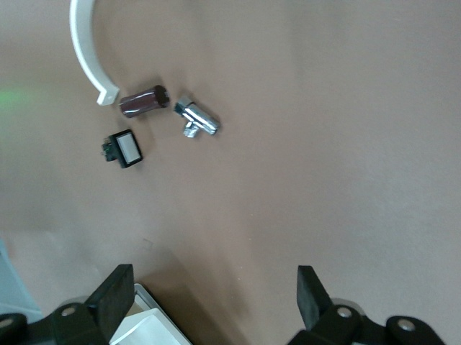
**Which border of the frame, left or right, lies furthest from the black switch?**
right

**If someone blew on the black switch from the side facing the middle of the photo, which way would it drift in the image, left or right?**
left

